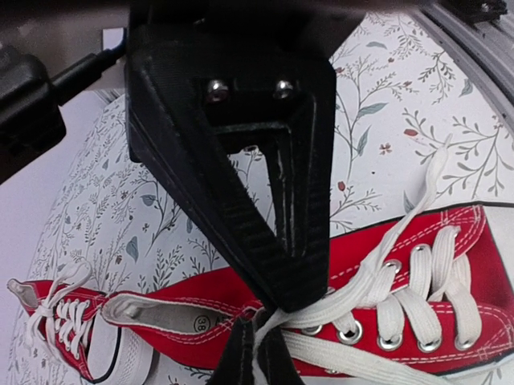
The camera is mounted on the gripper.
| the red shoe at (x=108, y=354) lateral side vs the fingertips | Left |
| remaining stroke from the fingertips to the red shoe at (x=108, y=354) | 20 millimeters |
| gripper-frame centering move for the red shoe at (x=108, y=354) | Left by 101 millimeters and down by 79 millimeters |
